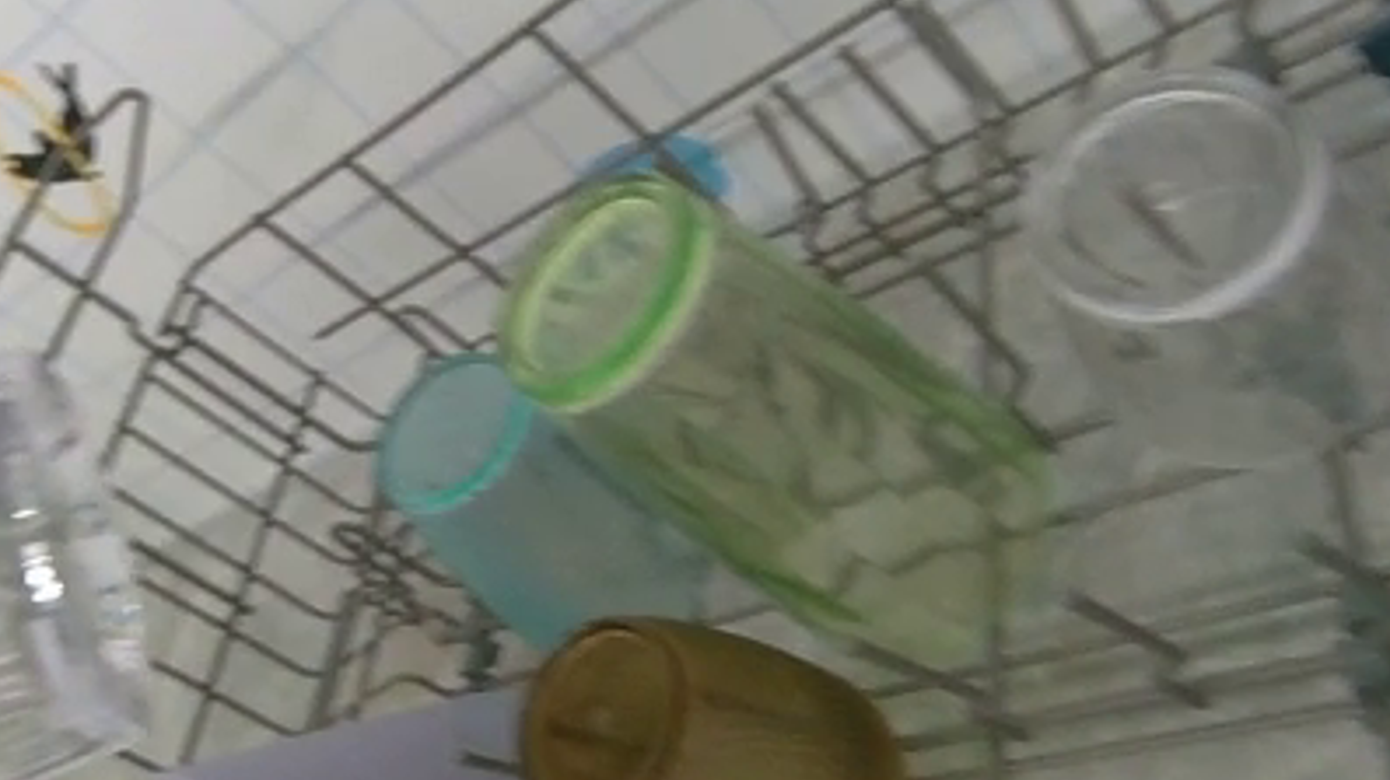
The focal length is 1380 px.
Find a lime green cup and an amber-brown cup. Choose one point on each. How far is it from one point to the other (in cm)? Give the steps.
Lime green cup: pixel (737, 393), depth ≈ 30.8 cm
Amber-brown cup: pixel (705, 760), depth ≈ 29.9 cm
Gap across the image ≈ 8.1 cm
Depth gap = 30.8 - 29.9 = 0.9 cm
Distance = √(gap across the image² + depth gap²) = √(8.1² + 0.9²) = 8.1 cm
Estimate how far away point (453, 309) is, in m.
0.752
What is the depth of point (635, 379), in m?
0.301
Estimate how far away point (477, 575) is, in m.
0.421
